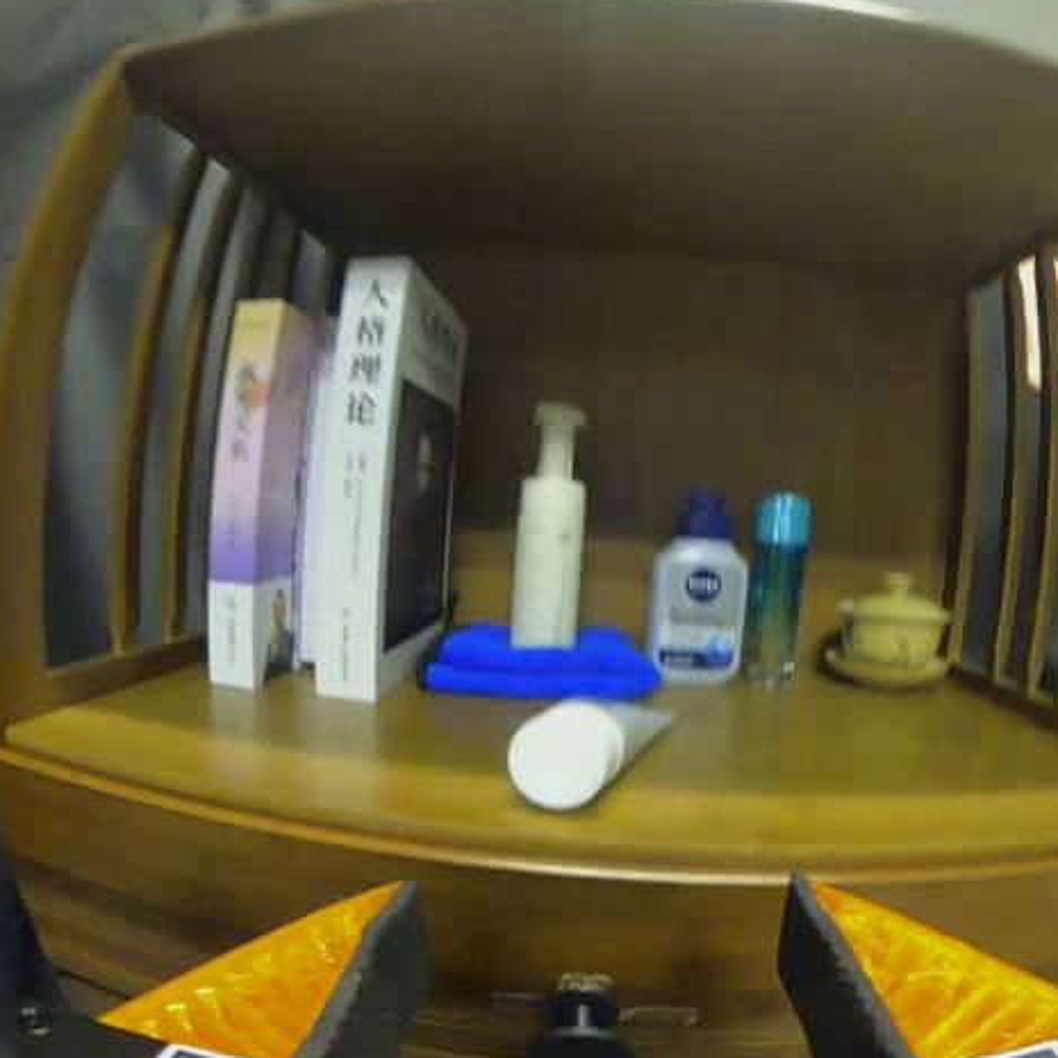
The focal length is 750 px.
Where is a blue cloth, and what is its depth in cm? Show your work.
Pixel: (481, 665)
Edges: (431, 659), (654, 664)
Apparent size = sqrt((654 - 431)^2 + (664 - 659)^2) = 223 px
Physical size ≈ 12.3 cm
Distance = focal length * physical size / apparent size = 750 * 12.3 / 223 = 41.4 cm
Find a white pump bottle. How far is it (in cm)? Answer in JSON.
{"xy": [554, 499], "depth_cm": 45.1}
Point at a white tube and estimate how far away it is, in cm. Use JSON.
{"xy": [583, 738], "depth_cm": 25.3}
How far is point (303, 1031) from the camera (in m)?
0.083
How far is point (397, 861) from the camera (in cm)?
21.6
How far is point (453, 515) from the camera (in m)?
0.542
